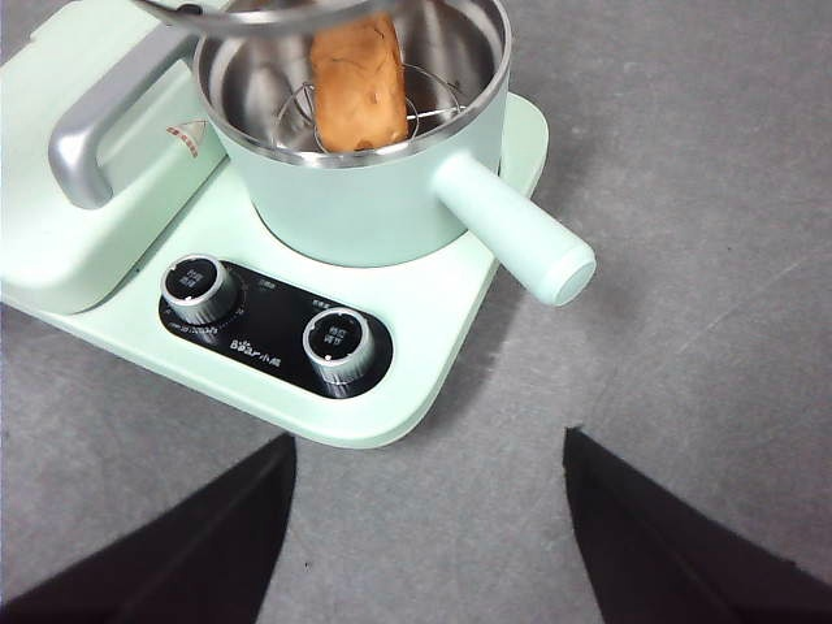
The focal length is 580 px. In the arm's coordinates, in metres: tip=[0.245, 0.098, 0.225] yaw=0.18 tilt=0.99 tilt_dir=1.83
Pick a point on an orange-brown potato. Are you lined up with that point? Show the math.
Orange-brown potato: pixel (358, 81)
Spot straight below the gripper: (473, 611)
Gap right in the picture ≈ -0.040 m
Gap up in the picture ≈ 0.205 m
Picture right, in the arm's axes = (cos(yaw), sin(yaw)) = (cos(0.18), sin(0.18)) = (0.984, 0.179)
Picture up, in the arm's axes = (-sin(yaw), cos(yaw)) = (-0.179, 0.984)
Move = gap right * picture right + gap up * picture up = -0.040 * (0.984, 0.179) + 0.205 * (-0.179, 0.984) = (-0.076, 0.195) m
New position = tip + move = (0.245, 0.098) + (-0.076, 0.195) = (0.169, 0.293) m
Distance to move = sqrt((-0.076)^2 + 0.195^2) = 0.209 m
Lined up (within 0.02 m)? 0.209 >= 0.02, so no
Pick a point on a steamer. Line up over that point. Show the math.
Steamer: pixel (377, 183)
Spot straight below the gripper: (473, 611)
Gap right in the picture ≈ -0.032 m
Gap up in the picture ≈ 0.156 m
Picture right, in the arm's axes = (cos(yaw), sin(yaw)) = (cos(0.18), sin(0.18)) = (0.984, 0.179)
Picture up, in the arm's axes = (-sin(yaw), cos(yaw)) = (-0.179, 0.984)
Move = gap right * picture right + gap up * picture up = -0.032 * (0.984, 0.179) + 0.156 * (-0.179, 0.984) = (-0.059, 0.148) m
New position = tip + move = (0.245, 0.098) + (-0.059, 0.148) = (0.186, 0.246) m
Distance to move = sqrt((-0.059)^2 + 0.148^2) = 0.159 m
Lined up already (within 0.02 m)? 0.159 >= 0.02, so no
